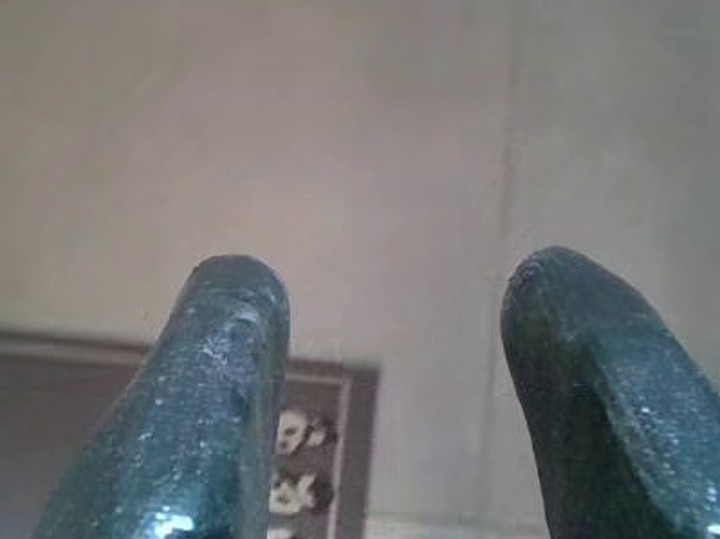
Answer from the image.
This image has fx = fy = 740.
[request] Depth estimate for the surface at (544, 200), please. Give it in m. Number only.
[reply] 0.687
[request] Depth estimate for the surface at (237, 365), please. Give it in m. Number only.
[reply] 0.070
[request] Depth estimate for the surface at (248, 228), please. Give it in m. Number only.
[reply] 0.685
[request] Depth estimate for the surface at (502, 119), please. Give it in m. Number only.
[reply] 0.701
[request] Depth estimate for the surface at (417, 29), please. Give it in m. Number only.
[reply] 0.719
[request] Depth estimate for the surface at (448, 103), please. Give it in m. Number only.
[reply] 0.704
